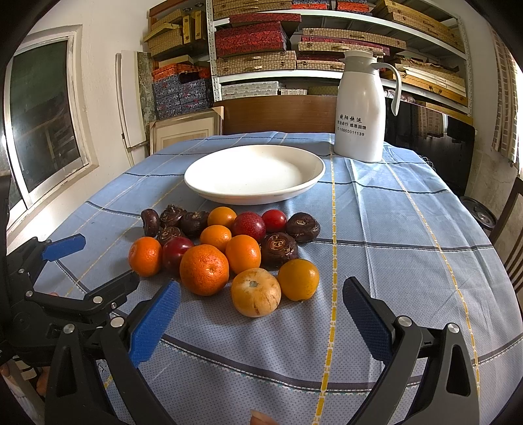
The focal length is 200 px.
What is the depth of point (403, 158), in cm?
45.2
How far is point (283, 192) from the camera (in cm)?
26.2
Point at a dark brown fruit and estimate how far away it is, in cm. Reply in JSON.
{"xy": [302, 226], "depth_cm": 22.8}
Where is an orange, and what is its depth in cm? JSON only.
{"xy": [204, 267], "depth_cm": 16.2}
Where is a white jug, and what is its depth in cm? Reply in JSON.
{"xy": [360, 104], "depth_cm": 38.1}
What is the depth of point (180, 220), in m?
0.257
